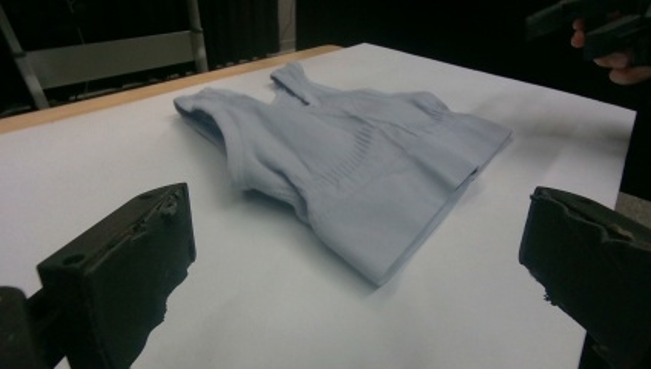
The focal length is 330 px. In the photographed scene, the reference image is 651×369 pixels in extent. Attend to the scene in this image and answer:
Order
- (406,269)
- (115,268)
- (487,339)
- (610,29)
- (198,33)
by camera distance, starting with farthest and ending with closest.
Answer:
(198,33), (610,29), (406,269), (487,339), (115,268)

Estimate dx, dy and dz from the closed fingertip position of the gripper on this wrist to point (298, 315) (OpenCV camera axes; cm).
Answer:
(-2.5, 6.9, 8.1)

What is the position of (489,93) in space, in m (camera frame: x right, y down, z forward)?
(0.257, -0.144, 0.522)

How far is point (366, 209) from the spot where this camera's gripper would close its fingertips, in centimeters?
13.4

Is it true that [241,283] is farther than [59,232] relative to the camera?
No

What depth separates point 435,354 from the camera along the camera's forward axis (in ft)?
0.590

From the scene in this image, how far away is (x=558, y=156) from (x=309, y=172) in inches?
11.45

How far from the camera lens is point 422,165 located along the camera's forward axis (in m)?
0.292

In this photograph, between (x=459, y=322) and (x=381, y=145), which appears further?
(x=381, y=145)

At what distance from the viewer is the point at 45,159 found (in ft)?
1.032

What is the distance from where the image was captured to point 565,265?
0.074 meters

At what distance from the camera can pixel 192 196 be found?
0.922 ft

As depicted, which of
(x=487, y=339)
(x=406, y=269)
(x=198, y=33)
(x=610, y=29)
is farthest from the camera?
(x=198, y=33)

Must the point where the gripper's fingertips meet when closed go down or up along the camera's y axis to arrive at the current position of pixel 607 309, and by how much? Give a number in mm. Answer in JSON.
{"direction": "down", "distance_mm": 17}

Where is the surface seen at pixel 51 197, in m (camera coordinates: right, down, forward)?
(-0.225, 0.010, 0.270)

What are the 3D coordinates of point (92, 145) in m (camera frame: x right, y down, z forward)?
(-0.239, -0.041, 0.340)

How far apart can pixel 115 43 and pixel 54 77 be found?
297mm

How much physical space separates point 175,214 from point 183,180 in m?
0.237

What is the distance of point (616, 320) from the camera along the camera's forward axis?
0.210 ft

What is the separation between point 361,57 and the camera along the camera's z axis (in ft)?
2.157

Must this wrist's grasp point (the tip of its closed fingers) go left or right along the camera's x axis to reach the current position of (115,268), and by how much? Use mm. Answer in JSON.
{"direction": "left", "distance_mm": 48}

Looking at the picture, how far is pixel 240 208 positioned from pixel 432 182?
16.2 cm

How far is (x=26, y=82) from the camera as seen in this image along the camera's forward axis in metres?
1.340

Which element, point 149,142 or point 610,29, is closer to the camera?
point 610,29

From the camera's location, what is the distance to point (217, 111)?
1.014 ft

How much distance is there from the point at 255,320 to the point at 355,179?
12.9 centimetres

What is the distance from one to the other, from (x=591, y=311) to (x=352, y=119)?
0.272 m
